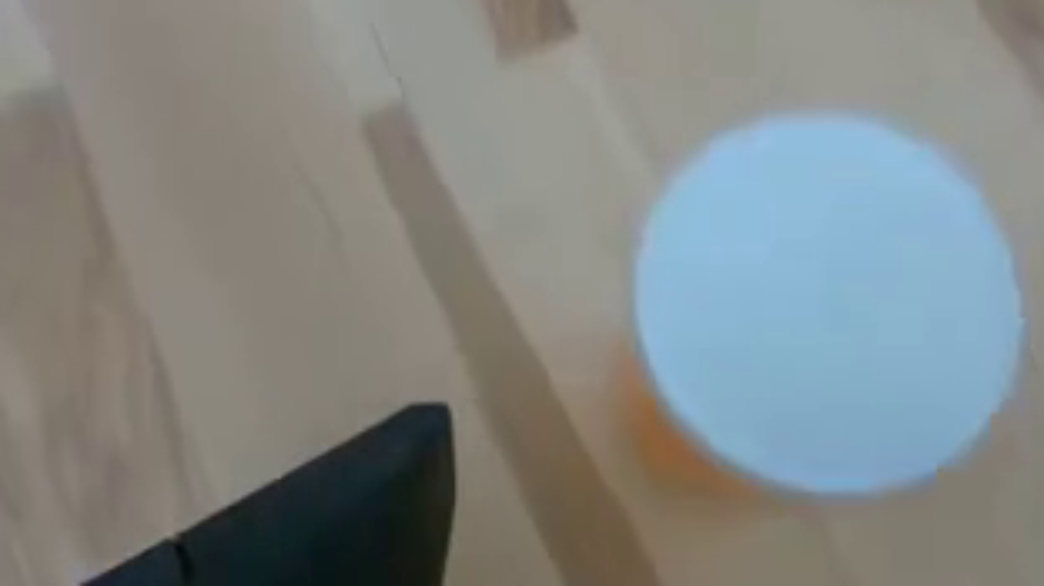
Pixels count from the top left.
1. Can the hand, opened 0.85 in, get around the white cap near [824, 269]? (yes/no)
no
